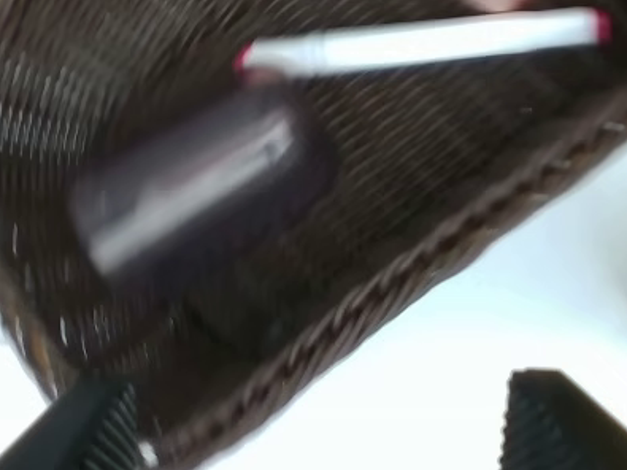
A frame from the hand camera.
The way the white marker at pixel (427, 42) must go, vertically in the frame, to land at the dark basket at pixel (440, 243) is down.
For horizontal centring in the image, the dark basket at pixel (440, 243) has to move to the left.
